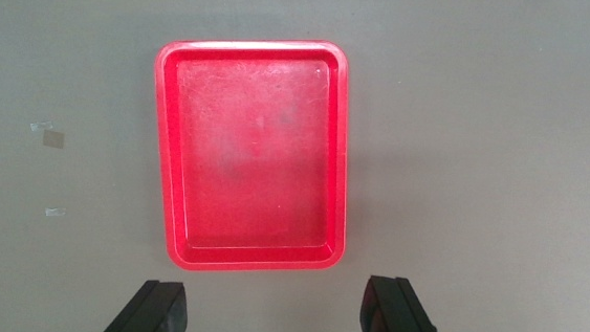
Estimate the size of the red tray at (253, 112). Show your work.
Real size ≈ 32.7 cm
Opposite edges: (251, 42), (253, 268)
Size in pixels = √((253 - 251)² + (268 - 42)²) = 226 px
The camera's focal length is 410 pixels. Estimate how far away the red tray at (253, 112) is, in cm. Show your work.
Distance = focal length × real size / size in pixels = 410 × 32.7 / 226 = 59.3 cm
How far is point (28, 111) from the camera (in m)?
0.584
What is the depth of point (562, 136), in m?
0.610
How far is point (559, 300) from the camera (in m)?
0.661
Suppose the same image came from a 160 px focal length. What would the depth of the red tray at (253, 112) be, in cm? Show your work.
Distance = focal length × real size / size in pixels = 160 × 32.7 / 226 = 23.2 cm
